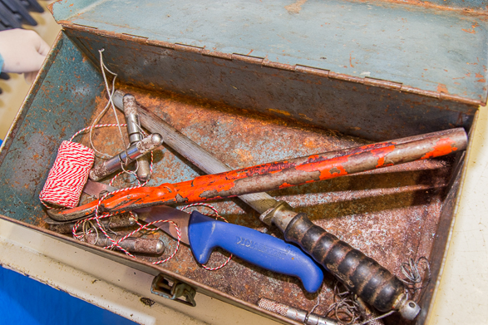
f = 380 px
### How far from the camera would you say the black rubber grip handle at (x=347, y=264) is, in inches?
13.5

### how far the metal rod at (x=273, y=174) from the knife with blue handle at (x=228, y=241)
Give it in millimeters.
92

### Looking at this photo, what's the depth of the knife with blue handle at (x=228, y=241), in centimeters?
39.3

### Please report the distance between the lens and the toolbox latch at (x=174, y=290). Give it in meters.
0.376

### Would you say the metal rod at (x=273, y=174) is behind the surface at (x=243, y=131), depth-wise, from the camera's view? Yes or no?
No

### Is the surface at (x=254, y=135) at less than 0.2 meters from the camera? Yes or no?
No

